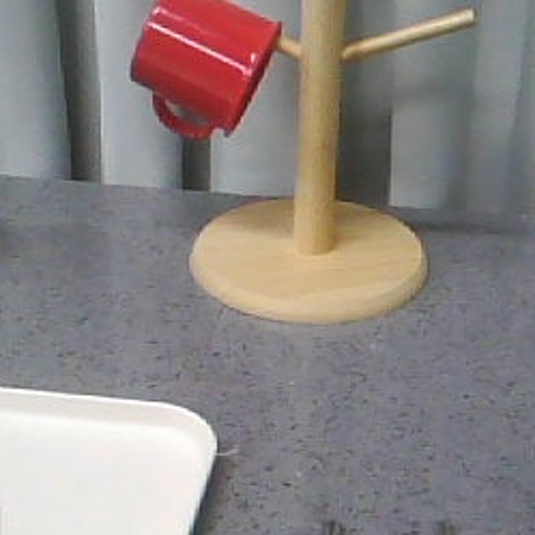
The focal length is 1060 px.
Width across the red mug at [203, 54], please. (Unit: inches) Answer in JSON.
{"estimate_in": 2.8}
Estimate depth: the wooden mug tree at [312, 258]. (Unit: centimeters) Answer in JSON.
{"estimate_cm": 65.6}
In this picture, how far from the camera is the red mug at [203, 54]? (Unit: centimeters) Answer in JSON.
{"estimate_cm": 59.6}
